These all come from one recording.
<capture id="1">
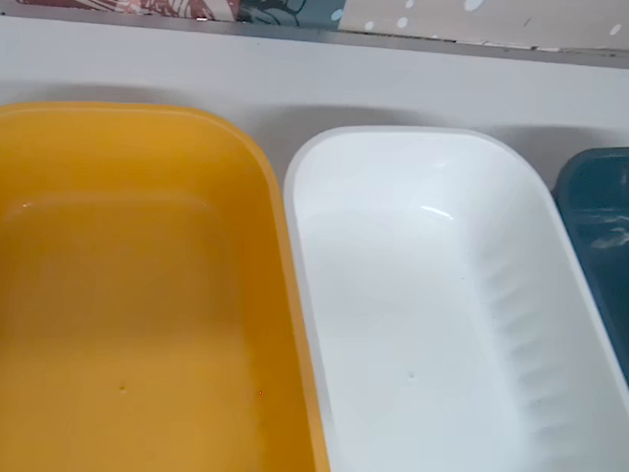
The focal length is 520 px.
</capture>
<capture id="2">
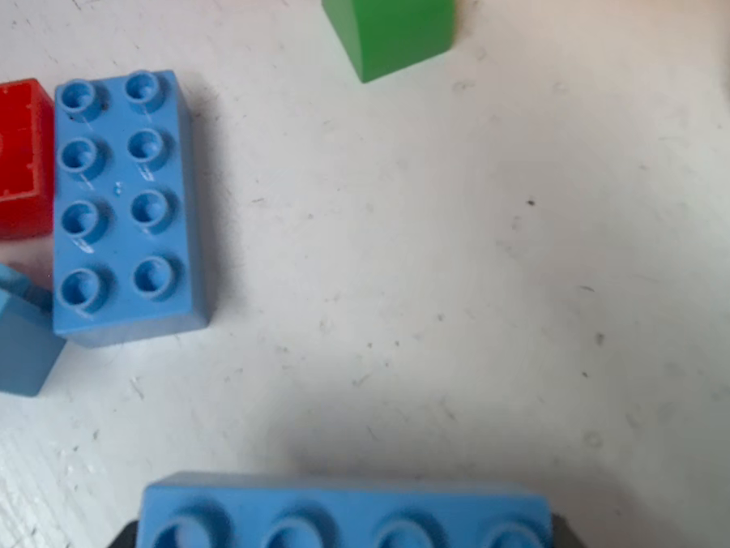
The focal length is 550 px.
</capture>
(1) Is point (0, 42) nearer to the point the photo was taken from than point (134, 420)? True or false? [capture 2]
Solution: False
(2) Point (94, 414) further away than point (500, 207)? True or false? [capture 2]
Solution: False
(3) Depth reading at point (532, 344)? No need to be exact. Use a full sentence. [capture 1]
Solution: The scene depth at point (532, 344) is 324mm.
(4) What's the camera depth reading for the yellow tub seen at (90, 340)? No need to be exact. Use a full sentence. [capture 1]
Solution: Along the camera's viewing axis, the yellow tub seen at (90, 340) is 263mm out.
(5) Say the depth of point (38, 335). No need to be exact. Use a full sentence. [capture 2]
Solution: From the lens, point (38, 335) is about 127mm away.
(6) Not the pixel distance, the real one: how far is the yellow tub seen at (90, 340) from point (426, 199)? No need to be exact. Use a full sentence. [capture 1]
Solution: Going straight from the yellow tub seen at (90, 340) to point (426, 199) covers 227mm.
